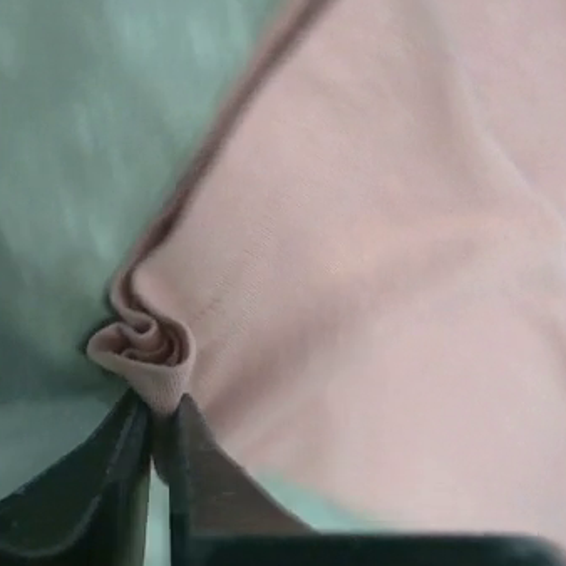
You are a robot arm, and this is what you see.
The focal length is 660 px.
Question: Would the gripper have to move left or right to meet the pink fabric at <392, 262>?
Answer: Right.

Question: distance camera the pink fabric at <392, 262>
In cm, please.
Answer: 19.3 cm.

